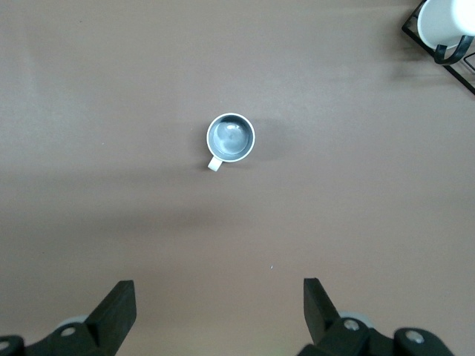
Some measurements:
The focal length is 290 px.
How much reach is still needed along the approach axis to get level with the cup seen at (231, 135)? 16.8 inches more.
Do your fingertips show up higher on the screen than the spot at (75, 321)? Yes.
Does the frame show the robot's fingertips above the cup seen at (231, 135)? No.
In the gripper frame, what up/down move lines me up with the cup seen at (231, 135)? The gripper should go 3.9 inches up.
